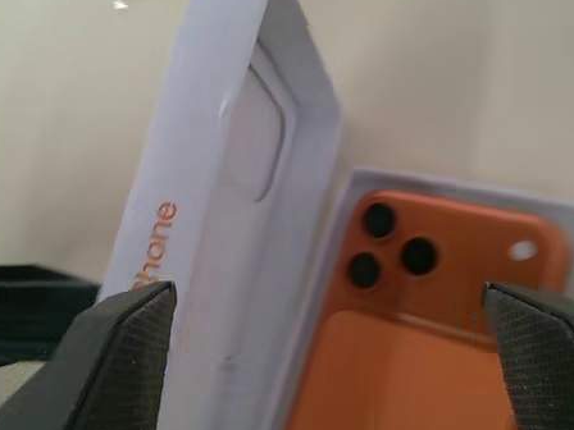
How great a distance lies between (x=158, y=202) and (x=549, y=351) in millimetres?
101

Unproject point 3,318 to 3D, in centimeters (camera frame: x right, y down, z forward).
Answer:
(-9.5, 3.5, 16.6)

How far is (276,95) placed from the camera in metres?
0.193

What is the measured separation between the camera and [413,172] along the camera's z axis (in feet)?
0.674

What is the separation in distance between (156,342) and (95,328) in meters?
0.017

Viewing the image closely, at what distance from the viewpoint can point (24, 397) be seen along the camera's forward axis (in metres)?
0.060

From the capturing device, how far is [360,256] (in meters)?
0.184

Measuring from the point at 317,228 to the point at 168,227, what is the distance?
85mm

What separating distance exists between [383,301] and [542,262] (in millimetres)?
53

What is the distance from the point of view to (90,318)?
0.251ft

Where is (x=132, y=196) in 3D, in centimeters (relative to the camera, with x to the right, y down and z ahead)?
(-4.3, -0.5, 14.2)

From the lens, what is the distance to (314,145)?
8.46 inches

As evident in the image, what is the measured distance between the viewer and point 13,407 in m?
0.059

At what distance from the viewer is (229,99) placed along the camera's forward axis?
5.53 inches

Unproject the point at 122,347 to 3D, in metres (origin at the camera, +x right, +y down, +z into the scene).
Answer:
(-0.024, 0.019, 0.071)

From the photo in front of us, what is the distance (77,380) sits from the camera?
6.2 cm
